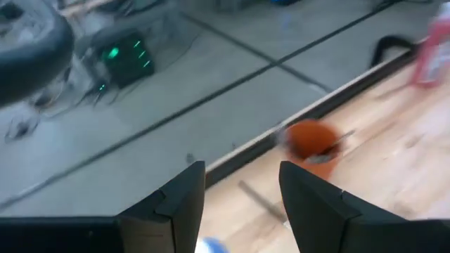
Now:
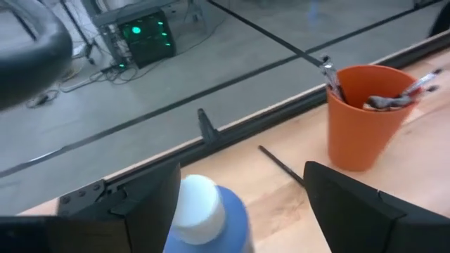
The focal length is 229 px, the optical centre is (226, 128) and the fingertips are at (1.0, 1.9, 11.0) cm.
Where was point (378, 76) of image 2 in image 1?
[313, 134]
